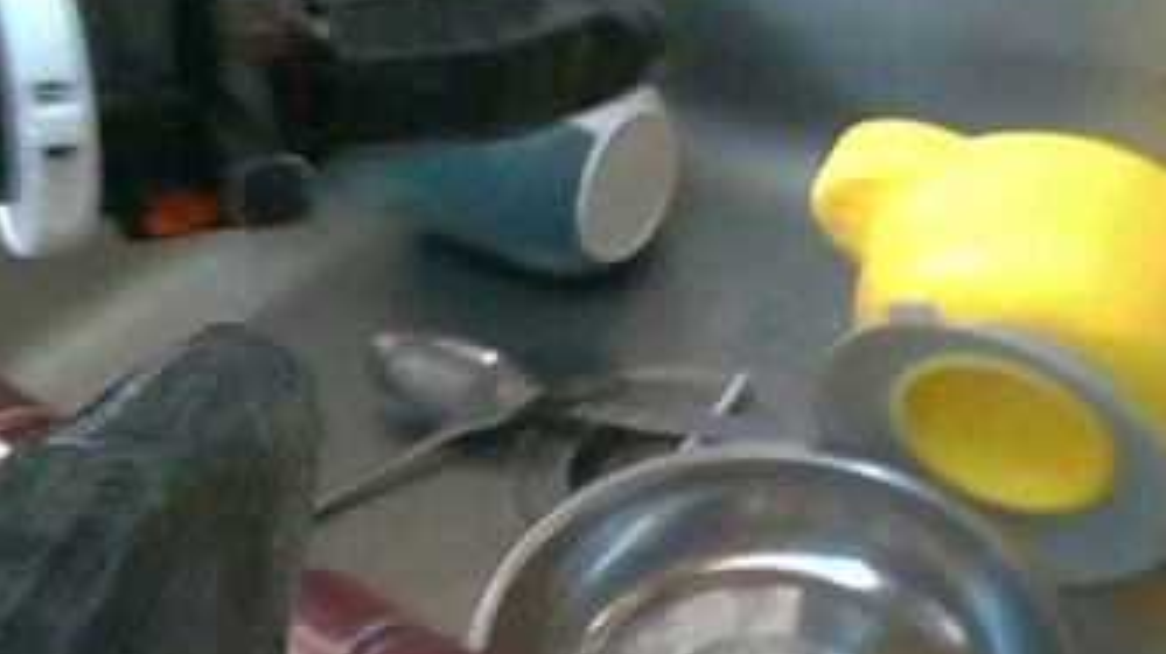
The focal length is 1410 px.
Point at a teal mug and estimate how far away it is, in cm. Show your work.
Location: (544, 190)
Edge pixels: (423, 234), (677, 167)
Apparent size = √((677 − 423)² + (234 − 167)²) = 263 px
Actual size ≈ 9.3 cm
Distance from the camera = focal length × actual size / apparent size = 1410 × 9.3 / 263 = 49.9 cm
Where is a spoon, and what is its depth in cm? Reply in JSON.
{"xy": [460, 386], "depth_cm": 44.2}
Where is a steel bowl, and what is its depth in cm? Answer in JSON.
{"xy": [789, 641], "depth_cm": 34.2}
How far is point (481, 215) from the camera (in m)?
0.47
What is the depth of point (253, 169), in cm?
21.8
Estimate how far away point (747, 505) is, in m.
0.37
